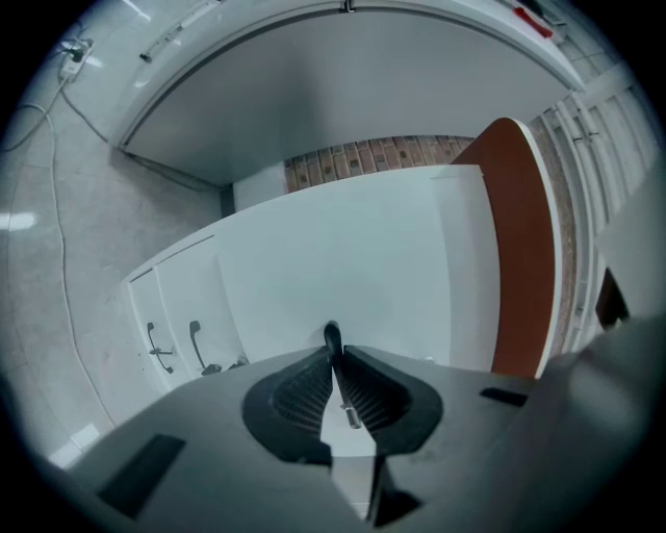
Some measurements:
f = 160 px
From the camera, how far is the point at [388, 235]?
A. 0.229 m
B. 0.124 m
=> B.
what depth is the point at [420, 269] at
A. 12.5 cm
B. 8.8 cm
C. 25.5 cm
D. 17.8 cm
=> A.
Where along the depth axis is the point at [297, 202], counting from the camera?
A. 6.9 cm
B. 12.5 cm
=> B.
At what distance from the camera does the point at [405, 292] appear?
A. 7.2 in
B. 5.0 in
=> B.
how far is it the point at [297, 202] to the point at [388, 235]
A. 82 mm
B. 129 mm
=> A.
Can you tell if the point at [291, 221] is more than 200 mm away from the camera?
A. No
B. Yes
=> A.
